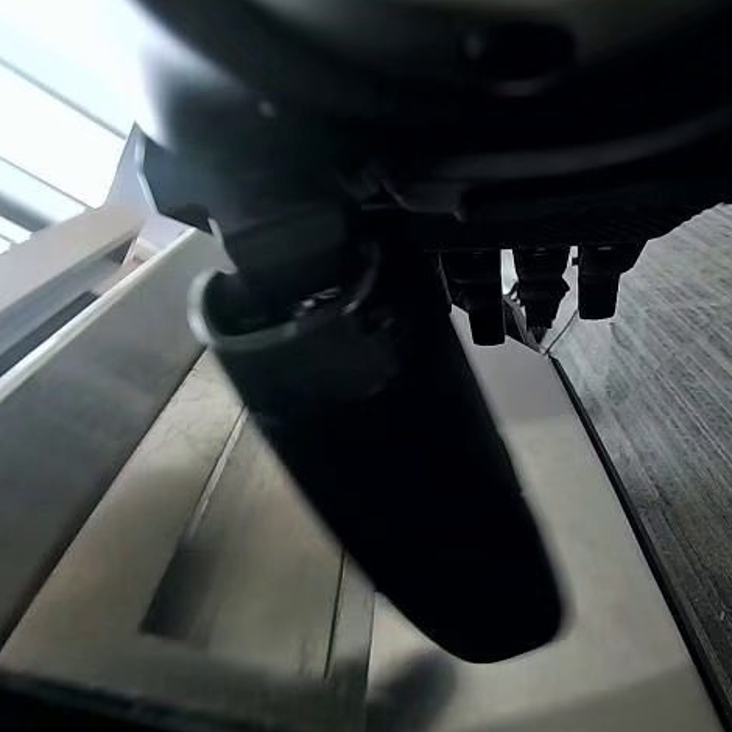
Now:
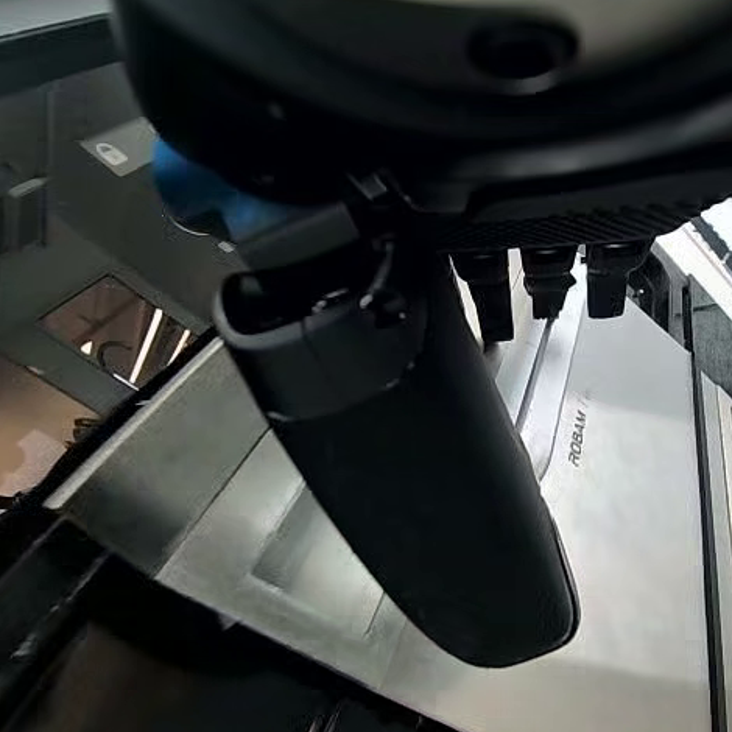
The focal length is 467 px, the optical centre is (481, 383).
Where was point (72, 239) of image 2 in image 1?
out of view
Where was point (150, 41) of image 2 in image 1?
on the gripper
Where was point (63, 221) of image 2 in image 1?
out of view
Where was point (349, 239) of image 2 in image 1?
on the gripper
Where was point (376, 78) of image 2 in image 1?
on the gripper
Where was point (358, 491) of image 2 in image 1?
on the gripper
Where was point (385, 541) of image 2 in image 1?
on the gripper
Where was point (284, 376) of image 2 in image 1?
on the gripper
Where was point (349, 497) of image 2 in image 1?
on the gripper
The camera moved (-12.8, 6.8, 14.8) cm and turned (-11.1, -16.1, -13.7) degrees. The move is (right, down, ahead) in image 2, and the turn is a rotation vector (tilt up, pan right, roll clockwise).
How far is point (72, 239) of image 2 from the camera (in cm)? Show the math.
In image 1: out of view, so can't triangulate
Estimated depth ≈ 17.2 cm
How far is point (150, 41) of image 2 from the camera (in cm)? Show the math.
In image 1: it moves with the camera, so can't triangulate
Estimated depth ≈ 4.1 cm
